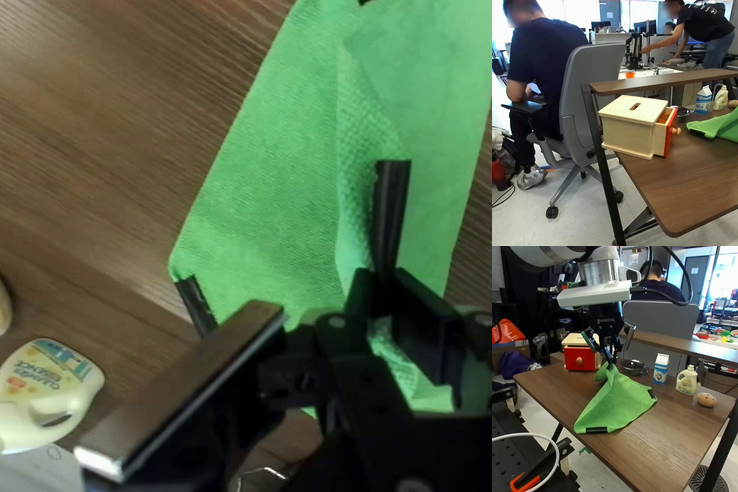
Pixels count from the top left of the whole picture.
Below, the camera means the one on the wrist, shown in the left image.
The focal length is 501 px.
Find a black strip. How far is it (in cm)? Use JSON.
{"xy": [390, 205], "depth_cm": 15.1}
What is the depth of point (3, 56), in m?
0.28
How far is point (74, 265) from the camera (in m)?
0.33
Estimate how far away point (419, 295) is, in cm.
14.4
